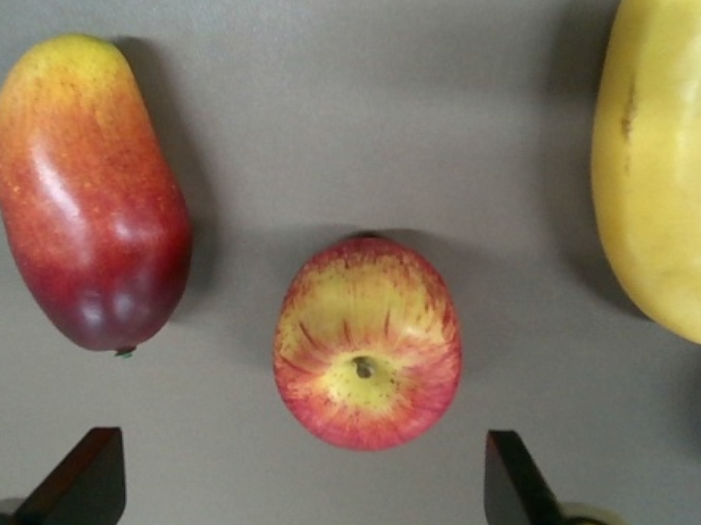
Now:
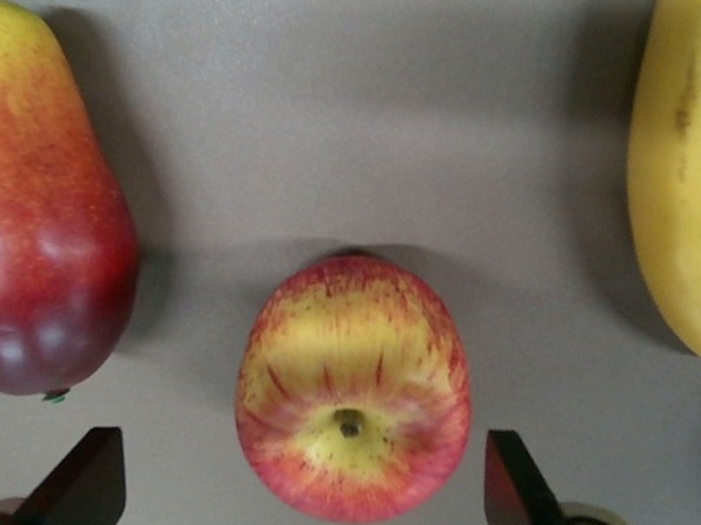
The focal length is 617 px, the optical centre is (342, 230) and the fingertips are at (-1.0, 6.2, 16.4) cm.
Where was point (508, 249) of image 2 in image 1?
[494, 230]
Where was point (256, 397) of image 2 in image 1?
[290, 347]
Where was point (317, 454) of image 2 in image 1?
[338, 392]
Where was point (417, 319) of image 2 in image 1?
[417, 286]
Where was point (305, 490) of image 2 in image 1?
[328, 422]
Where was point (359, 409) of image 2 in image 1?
[372, 355]
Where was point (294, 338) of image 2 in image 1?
[320, 300]
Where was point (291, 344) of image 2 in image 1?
[317, 305]
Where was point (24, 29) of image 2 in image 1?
[107, 58]
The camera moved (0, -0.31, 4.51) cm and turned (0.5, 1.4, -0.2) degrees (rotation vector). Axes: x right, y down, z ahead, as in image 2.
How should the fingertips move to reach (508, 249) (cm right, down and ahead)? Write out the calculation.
In image 1: (494, 230)
Lens distortion: small
With the camera's turn undone = (494, 230) rotated by (-0.5, -1.4, 0.2) degrees = (478, 236)
Shift in x = 478 - 508 = -30 px
Pixels from centre = 478 - 342 = 136 px
Depth = (focal length × move right - pixels from centre × move ahead) / shift = (617 × 0 - 136 × 4.51) / (-30) = (0 - 613.36) / (-30) = -613.36 / (-30) = 20.4 cm
Right of the camera = (x - centre x) × depth / focal length = (508 - 342) × 20.4 / 617 = 5.5 cm
Down from the camera = (y - centre y) × depth / focal length = (249 - 230) × 20.4 / 617 = 0.6 cm
Offset = (right, down, depth) - fingertips = (5.5, 0.6, 20.4) - (-1.0, 6.2, 16.4) = (6.5, -5.6, 4.0) cm
Between the fingers? no
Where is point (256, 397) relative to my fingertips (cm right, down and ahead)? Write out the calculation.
In image 1: (290, 347)
Lens distortion: small
With the camera's turn undone = (290, 347) rotated by (-0.5, -1.4, 0.2) degrees = (274, 353)
Shift in y = 353 - 397 = -44 px
Pixels from centre = 353 - 230 = 123 px
Depth = (focal length × move down - pixels from centre × move ahead) / shift = (617 × (-0.31) - 123 × 4.51) / (-44) = (-191.27 - 554.73) / (-44) = -746 / (-44) = 17.0 cm
Right of the camera = (x - centre x) × depth / focal length = (256 - 342) × 17.0 / 617 = -2.4 cm
Down from the camera = (y - centre y) × depth / focal length = (397 - 230) × 17.0 / 617 = 4.6 cm
Offset = (right, down, depth) - fingertips = (-2.4, 4.6, 17.0) - (-1.0, 6.2, 16.4) = (-1.4, -1.6, 0.6) cm
Between the fingers? maybe
